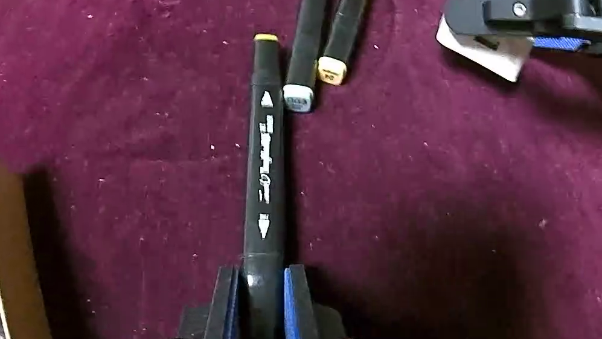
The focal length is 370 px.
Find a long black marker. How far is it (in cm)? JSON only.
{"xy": [263, 260], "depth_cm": 12.1}
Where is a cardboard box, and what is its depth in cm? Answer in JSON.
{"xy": [15, 293], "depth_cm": 11.0}
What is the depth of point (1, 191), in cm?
13.0
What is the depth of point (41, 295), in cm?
13.1
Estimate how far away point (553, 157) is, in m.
0.13
